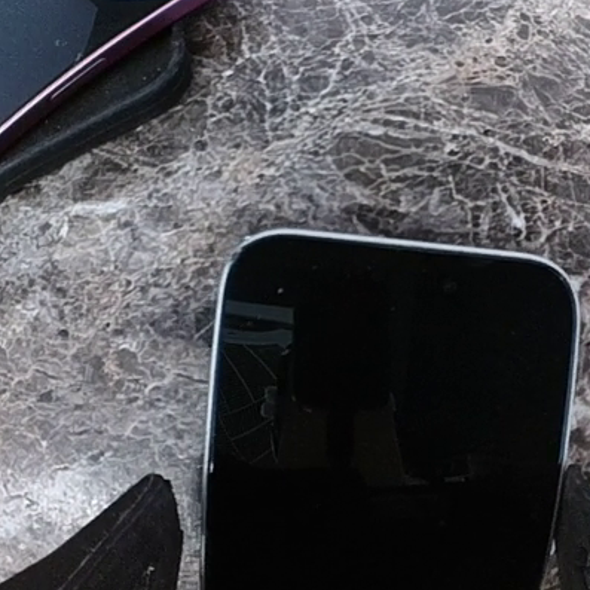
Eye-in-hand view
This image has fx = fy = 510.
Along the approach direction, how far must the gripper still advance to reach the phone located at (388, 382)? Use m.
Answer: About 0.023m.
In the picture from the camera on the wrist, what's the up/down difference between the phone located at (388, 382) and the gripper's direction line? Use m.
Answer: Up by 0.015m.
